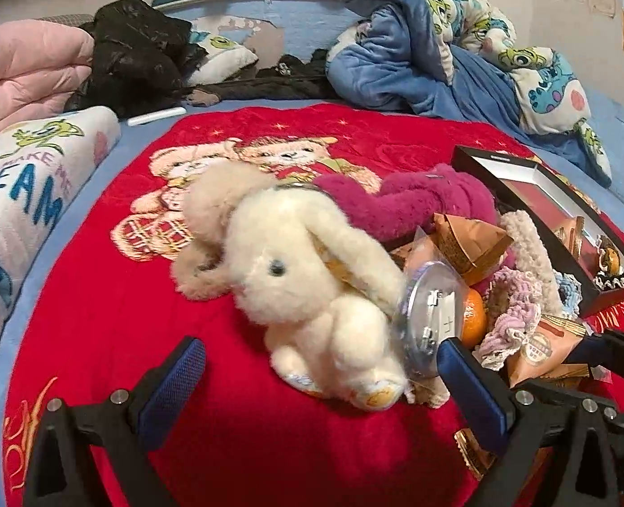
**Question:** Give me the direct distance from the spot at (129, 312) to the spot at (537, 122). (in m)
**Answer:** 1.177m

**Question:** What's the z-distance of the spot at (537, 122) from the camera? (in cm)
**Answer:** 65.5cm

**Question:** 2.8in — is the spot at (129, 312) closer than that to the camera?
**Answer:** no

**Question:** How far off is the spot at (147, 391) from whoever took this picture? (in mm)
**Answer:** 67mm

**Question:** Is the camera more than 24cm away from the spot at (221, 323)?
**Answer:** no

